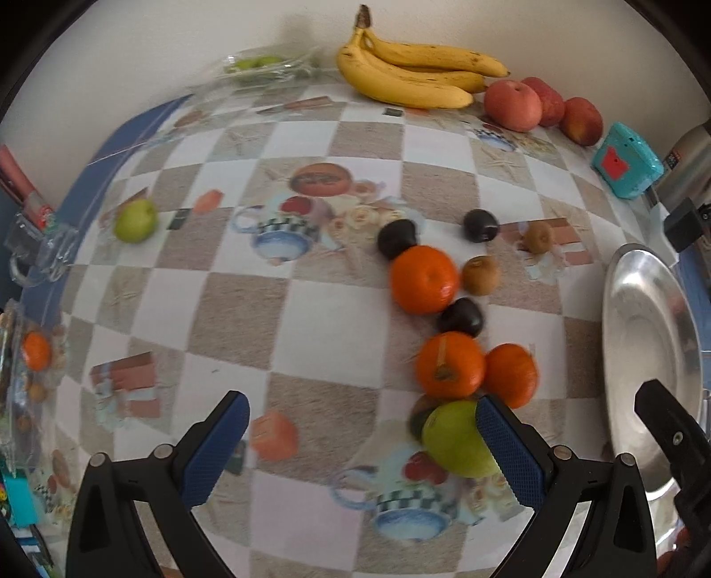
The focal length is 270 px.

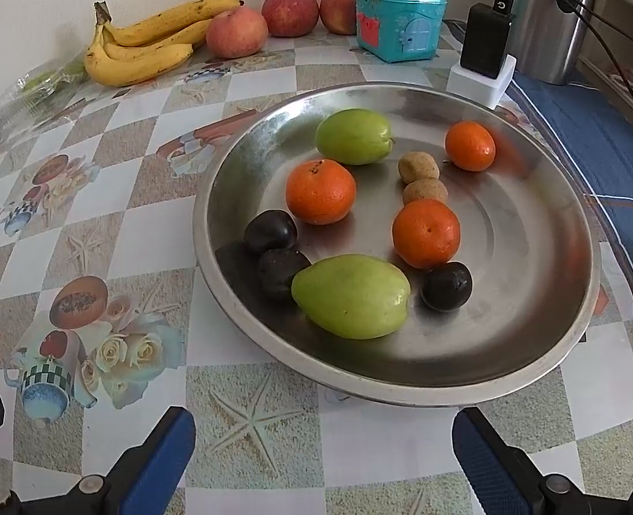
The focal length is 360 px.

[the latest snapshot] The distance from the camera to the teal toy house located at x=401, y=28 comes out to 302 mm.
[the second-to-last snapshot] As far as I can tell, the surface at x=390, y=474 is 133 mm from the camera.
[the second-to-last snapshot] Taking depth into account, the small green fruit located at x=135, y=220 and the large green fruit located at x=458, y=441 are 286 mm apart.
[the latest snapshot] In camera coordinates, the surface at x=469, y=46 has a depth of 259 mm.
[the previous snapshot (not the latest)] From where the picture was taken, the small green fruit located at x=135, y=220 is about 170 mm away.
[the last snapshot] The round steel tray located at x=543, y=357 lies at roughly 126 mm from the camera.
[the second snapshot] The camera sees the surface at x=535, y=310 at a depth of 167 mm.
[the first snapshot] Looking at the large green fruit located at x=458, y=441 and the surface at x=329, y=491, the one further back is the surface at x=329, y=491.
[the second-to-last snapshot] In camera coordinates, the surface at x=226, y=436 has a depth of 83 mm.
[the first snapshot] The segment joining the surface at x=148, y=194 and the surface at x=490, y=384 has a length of 357 mm.
